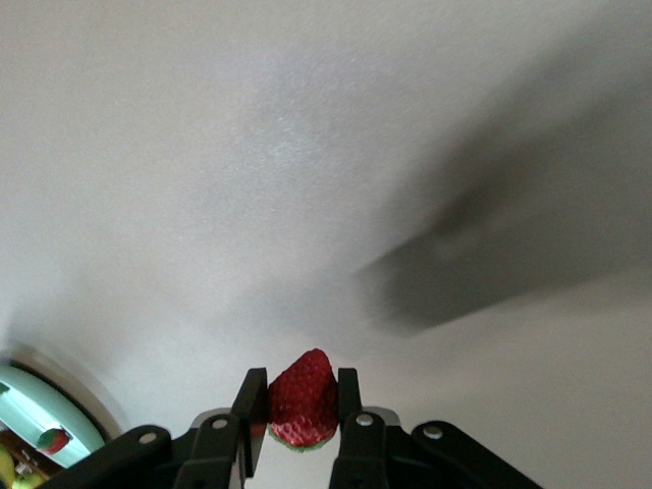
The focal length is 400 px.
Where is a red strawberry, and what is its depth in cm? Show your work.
Position in the image: (304, 391)
Edge pixels: (301, 356), (304, 448)
Size in pixels = sqrt((304 - 301)^2 + (448 - 356)^2) = 92 px
True size ≈ 3.2 cm
Depth = focal length * true size / size in pixels = 400 * 3.2 / 92 = 13.9 cm
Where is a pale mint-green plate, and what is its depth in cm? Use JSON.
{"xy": [35, 408], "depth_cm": 44.0}
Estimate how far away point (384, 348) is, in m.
0.201
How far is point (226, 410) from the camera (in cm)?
13.1
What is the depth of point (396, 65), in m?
0.129
